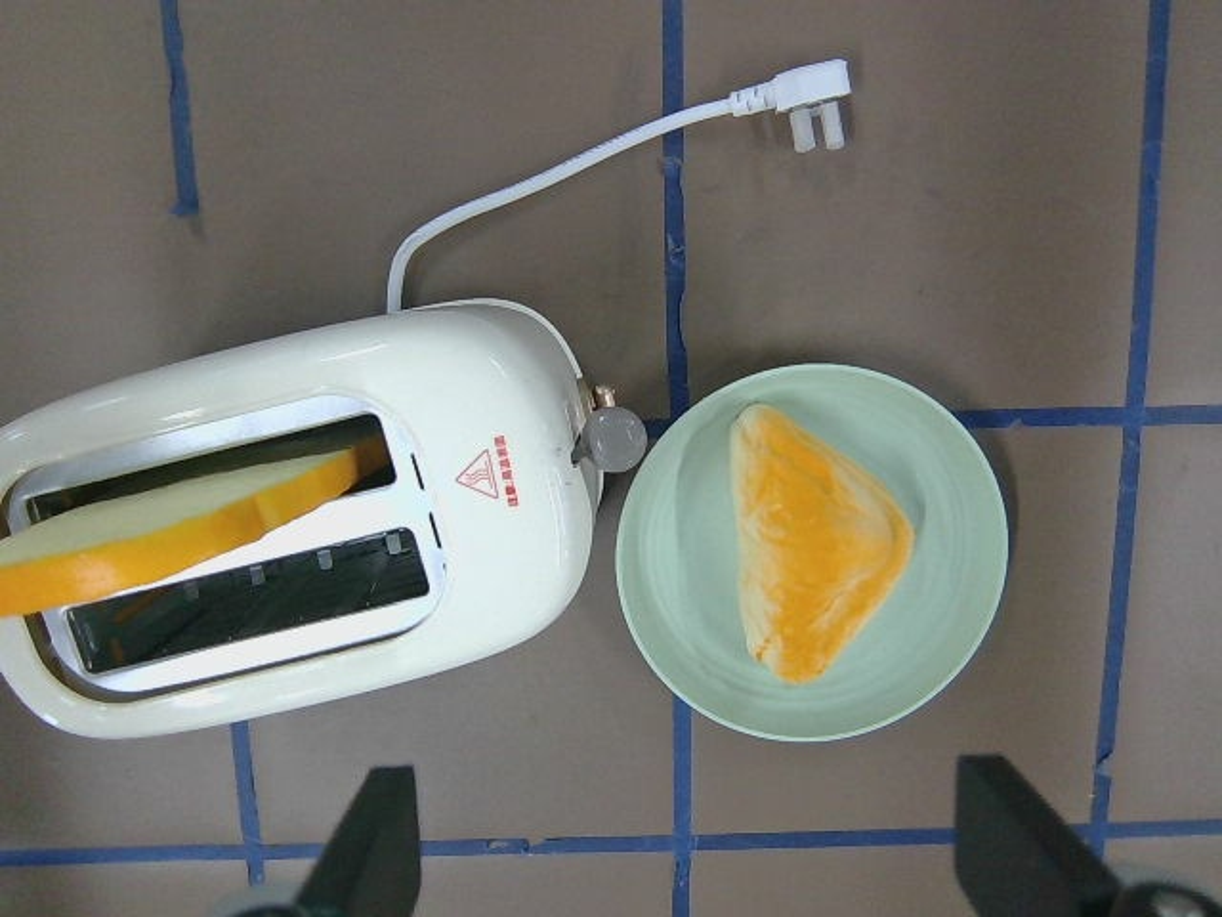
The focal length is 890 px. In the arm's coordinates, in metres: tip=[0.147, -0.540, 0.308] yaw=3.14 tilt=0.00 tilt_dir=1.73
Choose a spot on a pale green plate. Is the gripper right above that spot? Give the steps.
Pale green plate: pixel (676, 553)
Spot straight below the gripper: (639, 505)
Gap right in the picture ~ 0.019 m
Gap up in the picture ~ -0.028 m
Picture right, in the arm's axes = (cos(yaw), sin(yaw)) = (cos(3.14), sin(3.14)) = (-1.000, 0.002)
Picture up, in the arm's axes = (-sin(yaw), cos(yaw)) = (-0.002, -1.000)
Move = gap right * picture right + gap up * picture up = 0.019 * (-1.000, 0.002) + (-0.028) * (-0.002, -1.000) = (-0.019, 0.028) m
Target = tip + move = (0.147, -0.540) + (-0.019, 0.028) = (0.128, -0.512) m
Length of the move = sqrt((-0.019)**2 + 0.028**2) = 0.034 m
Lined up (within 0.02 m)? 0.034 >= 0.02, so no
